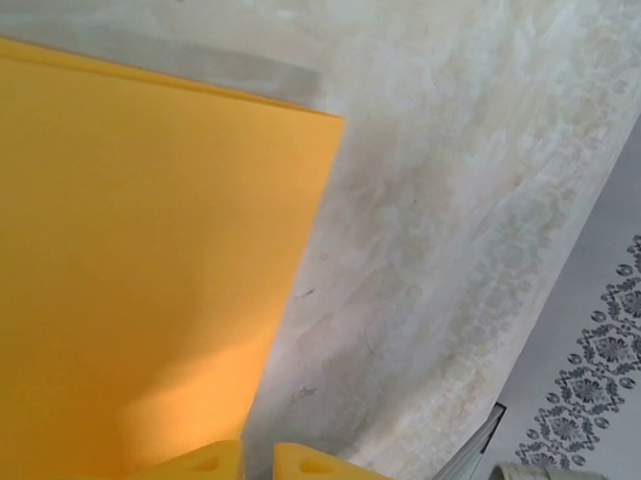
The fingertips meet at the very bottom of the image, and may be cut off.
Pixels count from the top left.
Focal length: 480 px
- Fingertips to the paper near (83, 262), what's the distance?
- About 51 millimetres.
